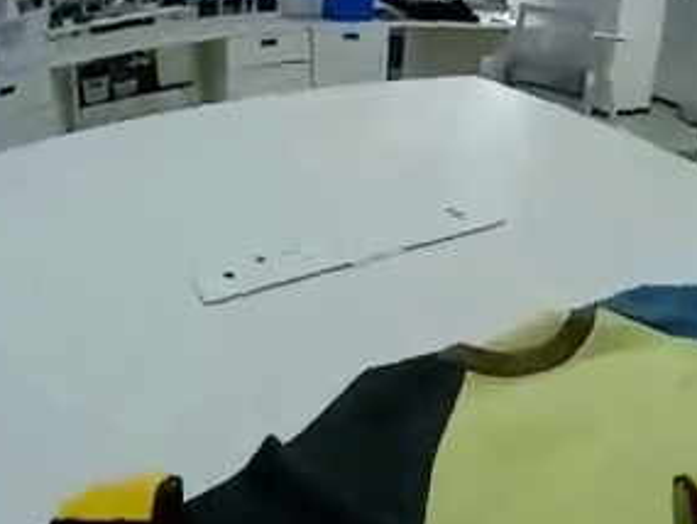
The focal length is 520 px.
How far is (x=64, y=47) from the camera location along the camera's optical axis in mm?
2128

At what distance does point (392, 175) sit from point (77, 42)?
248.5 centimetres

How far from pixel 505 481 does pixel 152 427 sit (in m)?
0.200

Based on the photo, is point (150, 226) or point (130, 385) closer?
point (130, 385)

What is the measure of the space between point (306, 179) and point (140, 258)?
0.717ft

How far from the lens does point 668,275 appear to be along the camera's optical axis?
40.3cm

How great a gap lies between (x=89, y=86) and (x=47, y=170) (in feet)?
13.750

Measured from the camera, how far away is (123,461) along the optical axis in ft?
0.844

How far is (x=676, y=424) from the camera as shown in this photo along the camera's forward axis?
25.5 cm

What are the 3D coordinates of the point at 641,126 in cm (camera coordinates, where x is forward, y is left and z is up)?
(366.5, -238.9, 114.3)

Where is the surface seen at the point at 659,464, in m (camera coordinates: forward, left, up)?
(0.233, -0.169, -0.114)

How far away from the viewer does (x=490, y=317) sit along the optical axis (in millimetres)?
364

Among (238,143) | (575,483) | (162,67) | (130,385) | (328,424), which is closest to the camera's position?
(575,483)

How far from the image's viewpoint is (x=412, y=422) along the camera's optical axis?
0.276m

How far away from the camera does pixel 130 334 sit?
1.163 feet

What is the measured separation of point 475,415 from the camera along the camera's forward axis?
0.277 m

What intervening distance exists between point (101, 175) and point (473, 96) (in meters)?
0.691

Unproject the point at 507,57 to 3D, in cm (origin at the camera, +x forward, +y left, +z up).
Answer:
(270.5, -88.5, 118.2)

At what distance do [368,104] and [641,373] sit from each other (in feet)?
2.297

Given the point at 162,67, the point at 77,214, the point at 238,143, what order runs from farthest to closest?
the point at 162,67
the point at 238,143
the point at 77,214

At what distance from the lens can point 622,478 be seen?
0.229 metres

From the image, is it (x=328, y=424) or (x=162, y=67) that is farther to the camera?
(x=162, y=67)

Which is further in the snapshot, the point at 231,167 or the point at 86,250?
the point at 231,167
